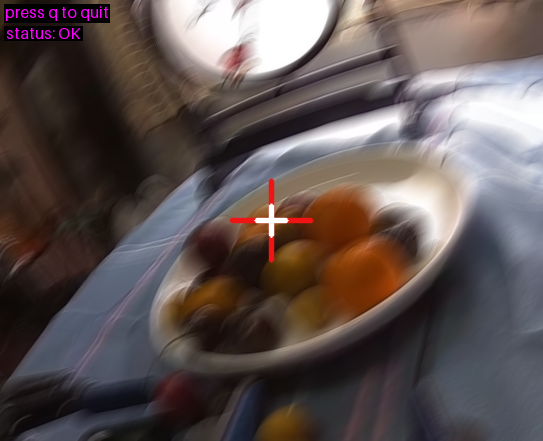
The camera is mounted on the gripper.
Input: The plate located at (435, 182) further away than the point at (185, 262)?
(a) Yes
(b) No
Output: (b) No
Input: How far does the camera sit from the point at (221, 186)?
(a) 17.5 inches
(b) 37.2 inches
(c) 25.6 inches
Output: (c) 25.6 inches
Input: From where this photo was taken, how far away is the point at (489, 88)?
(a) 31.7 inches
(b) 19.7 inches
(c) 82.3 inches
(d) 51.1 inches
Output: (b) 19.7 inches
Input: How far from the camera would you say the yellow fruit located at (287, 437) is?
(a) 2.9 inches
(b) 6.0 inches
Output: (b) 6.0 inches
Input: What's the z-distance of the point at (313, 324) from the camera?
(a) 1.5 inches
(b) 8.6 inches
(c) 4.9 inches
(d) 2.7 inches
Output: (b) 8.6 inches
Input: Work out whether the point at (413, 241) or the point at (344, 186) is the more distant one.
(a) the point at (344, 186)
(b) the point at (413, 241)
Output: (a) the point at (344, 186)
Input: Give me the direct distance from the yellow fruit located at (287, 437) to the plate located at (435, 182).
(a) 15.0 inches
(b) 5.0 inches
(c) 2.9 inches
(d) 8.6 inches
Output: (d) 8.6 inches
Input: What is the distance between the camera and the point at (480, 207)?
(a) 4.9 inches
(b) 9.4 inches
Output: (b) 9.4 inches
